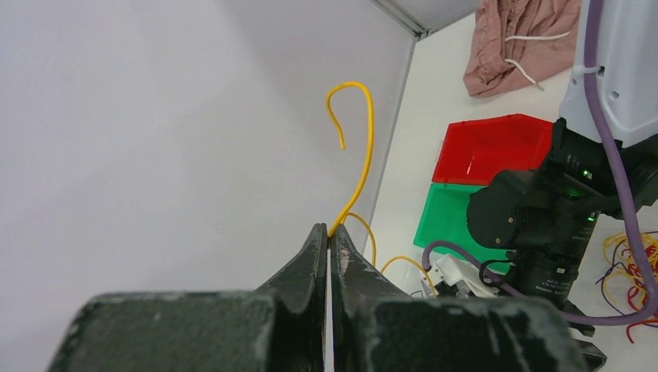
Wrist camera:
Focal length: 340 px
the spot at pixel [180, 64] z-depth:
0.660 m
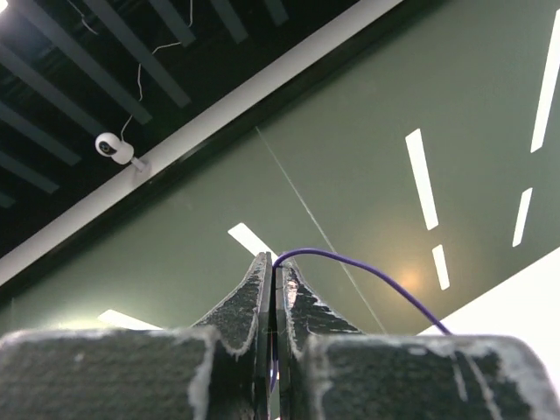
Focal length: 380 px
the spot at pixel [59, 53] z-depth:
1.770 m
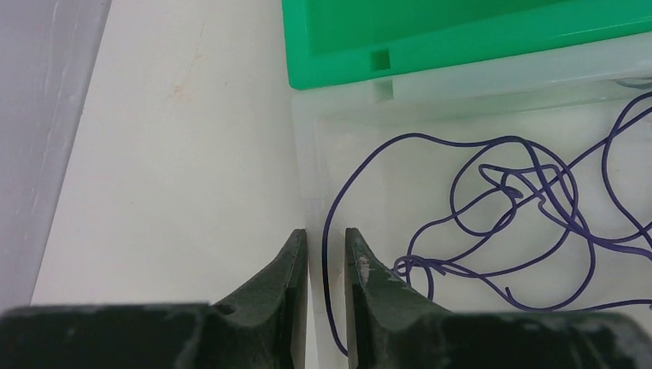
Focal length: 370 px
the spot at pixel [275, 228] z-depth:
0.240 m
